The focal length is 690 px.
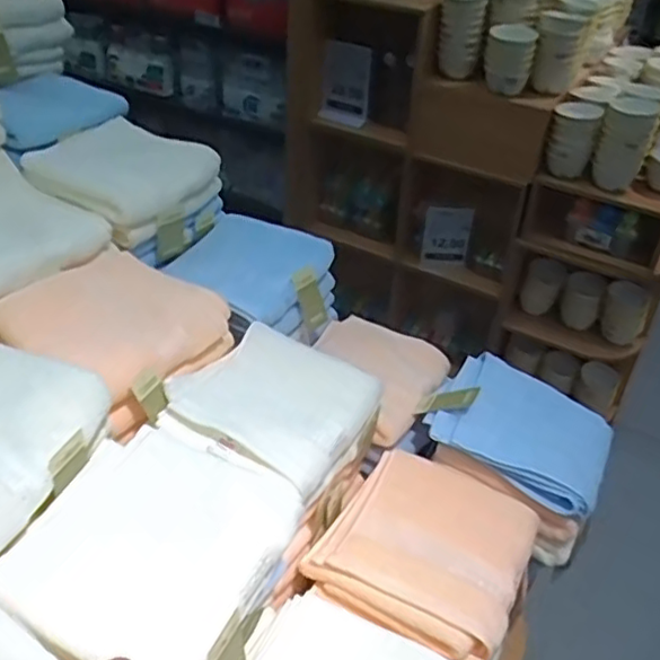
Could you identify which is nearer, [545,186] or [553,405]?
[553,405]

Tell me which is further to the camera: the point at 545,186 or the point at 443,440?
the point at 545,186

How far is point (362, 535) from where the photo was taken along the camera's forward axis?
698mm

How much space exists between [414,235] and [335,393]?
1607 mm

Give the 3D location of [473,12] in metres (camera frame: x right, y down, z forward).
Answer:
(0.392, -0.866, 1.846)

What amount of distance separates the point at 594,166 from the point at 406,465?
4.515 ft

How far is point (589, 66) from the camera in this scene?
7.125 ft

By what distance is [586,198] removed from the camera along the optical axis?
6.162 ft

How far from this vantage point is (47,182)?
0.828 meters

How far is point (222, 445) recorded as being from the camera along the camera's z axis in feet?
2.095

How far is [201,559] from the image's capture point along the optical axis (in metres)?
0.579

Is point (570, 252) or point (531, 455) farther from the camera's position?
point (570, 252)

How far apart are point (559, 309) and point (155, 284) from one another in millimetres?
1688

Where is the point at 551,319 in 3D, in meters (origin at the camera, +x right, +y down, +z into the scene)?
(0.696, -0.032, 2.161)

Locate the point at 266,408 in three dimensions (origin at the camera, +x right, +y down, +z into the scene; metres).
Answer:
(-0.061, 0.077, 0.674)

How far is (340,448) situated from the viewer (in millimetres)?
673

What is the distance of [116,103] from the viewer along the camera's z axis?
958 millimetres

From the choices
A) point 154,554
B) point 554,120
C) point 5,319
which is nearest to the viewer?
point 154,554

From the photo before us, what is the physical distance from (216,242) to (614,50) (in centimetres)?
189.8

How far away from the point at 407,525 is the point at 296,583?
127mm

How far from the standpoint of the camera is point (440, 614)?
61.6 centimetres

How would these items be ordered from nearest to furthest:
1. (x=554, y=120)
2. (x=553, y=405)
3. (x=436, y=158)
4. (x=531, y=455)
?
(x=531, y=455)
(x=553, y=405)
(x=554, y=120)
(x=436, y=158)

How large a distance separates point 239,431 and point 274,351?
140 mm
